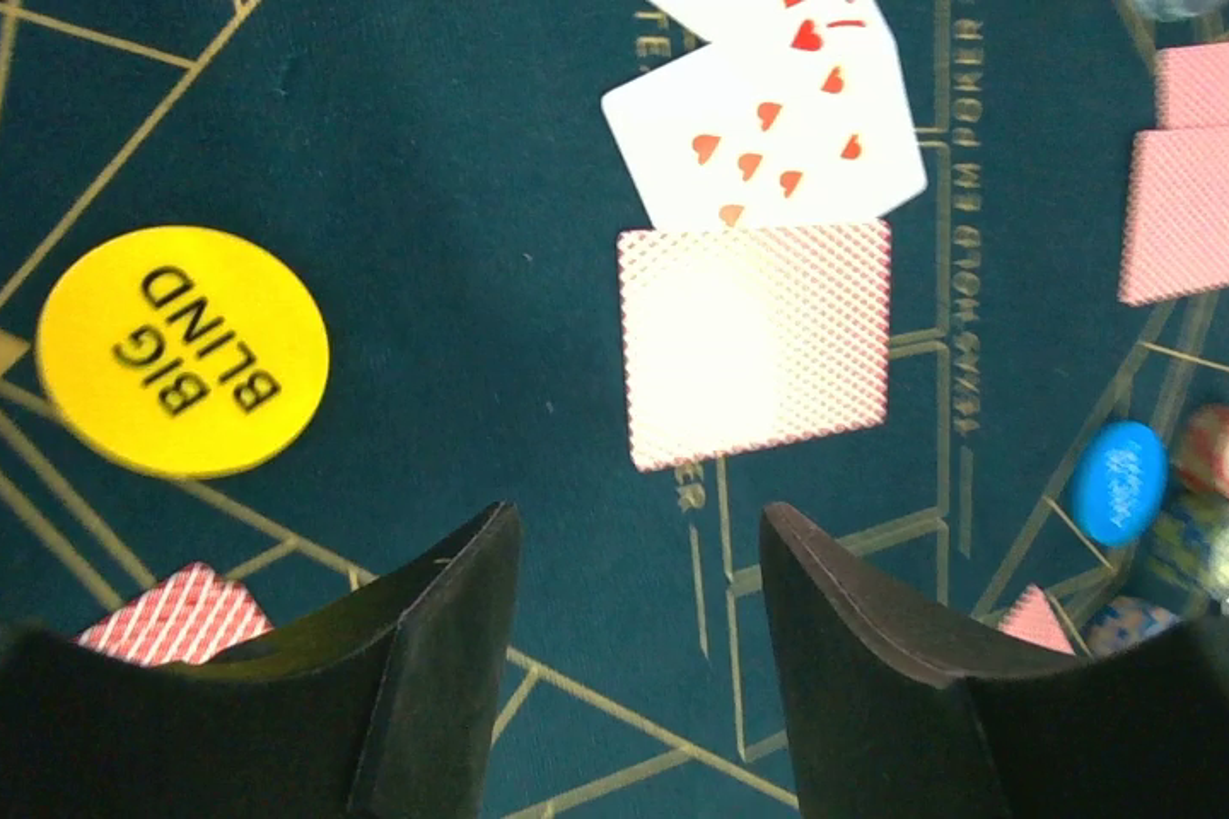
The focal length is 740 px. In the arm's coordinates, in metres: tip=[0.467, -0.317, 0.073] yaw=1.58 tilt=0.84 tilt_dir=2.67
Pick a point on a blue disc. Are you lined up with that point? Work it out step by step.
Blue disc: at (1120, 483)
Spot straight below the gripper: (561, 463)
Gap right in the image ≈ 0.231 m
Gap up in the image ≈ -0.029 m
Image right, in the arm's axes = (cos(yaw), sin(yaw)) = (cos(1.58), sin(1.58)) = (-0.009, 1.000)
Image up, in the arm's axes = (-sin(yaw), cos(yaw)) = (-1.000, -0.009)
Move = gap right × image right + gap up × image up = 0.231 × (-0.009, 1.000) + (-0.029) × (-1.000, -0.009) = (0.027, 0.231) m
Target = tip + move = (0.467, -0.317) + (0.027, 0.231) = (0.494, -0.086) m
Length of the move = √(0.027² + 0.231²) = 0.233 m
Lined up (within 0.02 m)? 0.233 ≥ 0.02, so no
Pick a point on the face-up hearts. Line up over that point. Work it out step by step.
Face-up hearts: at (772, 128)
Spot straight below the gripper: (561, 463)
Gap right in the image ≈ 0.060 m
Gap up in the image ≈ 0.088 m
Image right, in the arm's axes = (cos(yaw), sin(yaw)) = (cos(1.58), sin(1.58)) = (-0.009, 1.000)
Image up, in the arm's axes = (-sin(yaw), cos(yaw)) = (-1.000, -0.009)
Move = gap right × image right + gap up × image up = 0.060 × (-0.009, 1.000) + 0.088 × (-1.000, -0.009) = (-0.089, 0.059) m
Target = tip + move = (0.467, -0.317) + (-0.089, 0.059) = (0.378, -0.258) m
Length of the move = √((-0.089)² + 0.059²) = 0.107 m
Lined up already (within 0.02 m)? 0.107 ≥ 0.02, so no
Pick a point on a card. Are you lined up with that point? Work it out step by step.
Card: at (757, 343)
Spot straight below the gripper: (561, 463)
Gap right in the image ≈ 0.058 m
Gap up in the image ≈ 0.030 m
Image right, in the arm's axes = (cos(yaw), sin(yaw)) = (cos(1.58), sin(1.58)) = (-0.009, 1.000)
Image up, in the arm's axes = (-sin(yaw), cos(yaw)) = (-1.000, -0.009)
Move = gap right × image right + gap up × image up = 0.058 × (-0.009, 1.000) + 0.030 × (-1.000, -0.009) = (-0.031, 0.058) m
Target = tip + move = (0.467, -0.317) + (-0.031, 0.058) = (0.436, -0.259) m
Length of the move = √((-0.031)² + 0.058²) = 0.066 m
Lined up (within 0.02 m)? 0.066 ≥ 0.02, so no
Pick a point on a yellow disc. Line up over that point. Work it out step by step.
Yellow disc: at (183, 350)
Spot straight below the gripper: (561, 463)
Gap right in the image ≈ -0.082 m
Gap up in the image ≈ 0.033 m
Image right, in the arm's axes = (cos(yaw), sin(yaw)) = (cos(1.58), sin(1.58)) = (-0.009, 1.000)
Image up, in the arm's axes = (-sin(yaw), cos(yaw)) = (-1.000, -0.009)
Move = gap right × image right + gap up × image up = -0.082 × (-0.009, 1.000) + 0.033 × (-1.000, -0.009) = (-0.032, -0.082) m
Target = tip + move = (0.467, -0.317) + (-0.032, -0.082) = (0.435, -0.399) m
Length of the move = √((-0.032)² + (-0.082)²) = 0.088 m
Lined up already (within 0.02 m)? 0.088 ≥ 0.02, so no
